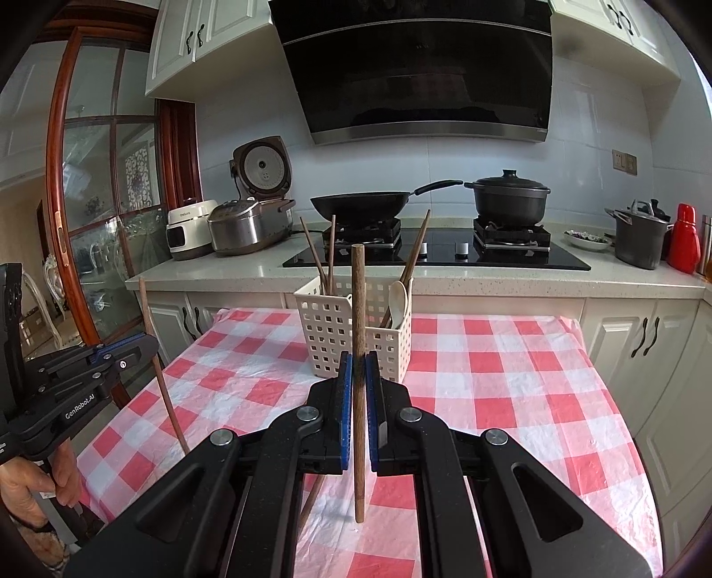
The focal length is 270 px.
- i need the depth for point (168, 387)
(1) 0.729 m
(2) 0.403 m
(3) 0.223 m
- 2
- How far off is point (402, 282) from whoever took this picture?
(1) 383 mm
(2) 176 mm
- 1
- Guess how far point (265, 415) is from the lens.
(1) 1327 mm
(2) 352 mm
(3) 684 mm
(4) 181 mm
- 2
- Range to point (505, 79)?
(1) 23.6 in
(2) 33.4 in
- 1
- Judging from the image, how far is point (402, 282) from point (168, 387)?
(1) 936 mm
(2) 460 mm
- 2
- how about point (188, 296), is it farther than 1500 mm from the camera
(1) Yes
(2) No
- 2
